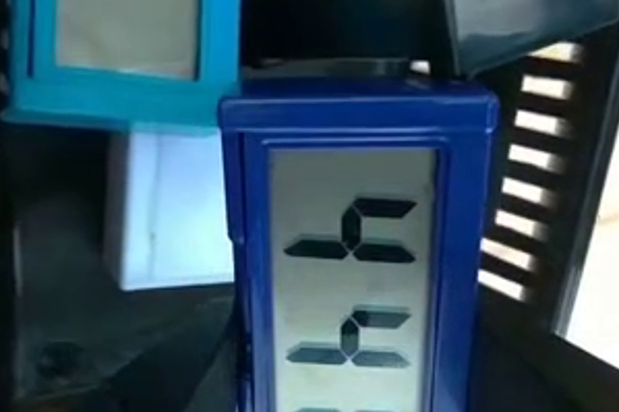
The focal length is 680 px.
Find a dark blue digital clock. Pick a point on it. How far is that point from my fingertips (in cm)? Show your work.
Where the fingertips would meet: pixel (363, 339), depth: about 10.9 cm
Dark blue digital clock: pixel (357, 154), depth: about 9.0 cm
Ahead = object depth - fingertip depth = 9.0 - 10.9 = -1.9 cm
Right of the fingertips: about -0.3 cm
Down from the fingertips: about -2.8 cm
Straight-line distance = sqrt(ahead^2 + right^2 + down^2) = sqrt((-1.9)^2 + (-0.3)^2 + (-2.8)^2) = 3.4 cm
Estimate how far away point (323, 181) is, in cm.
9.1
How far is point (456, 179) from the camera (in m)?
0.09
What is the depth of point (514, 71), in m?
0.13
